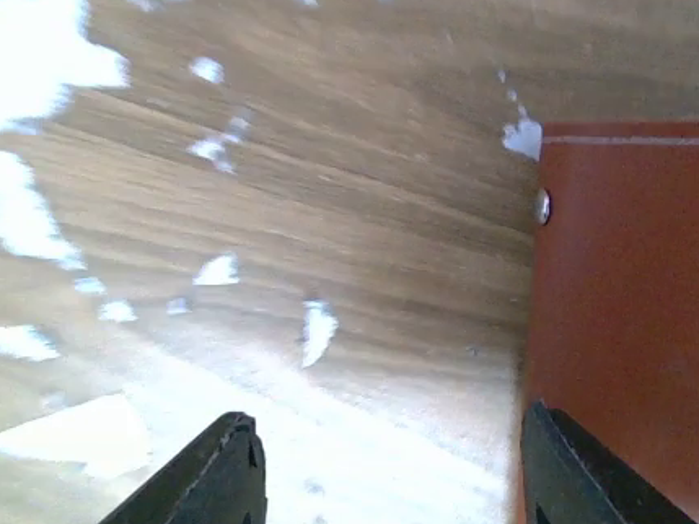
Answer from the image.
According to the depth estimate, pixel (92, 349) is 14.6 cm from the camera.
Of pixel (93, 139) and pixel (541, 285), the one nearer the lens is pixel (541, 285).
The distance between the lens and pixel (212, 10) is 12.9 cm.
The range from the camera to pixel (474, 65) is 12.4 cm.
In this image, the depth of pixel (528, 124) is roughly 12.5 cm.
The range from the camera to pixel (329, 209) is 13.3 cm.
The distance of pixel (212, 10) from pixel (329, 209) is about 4.7 cm.
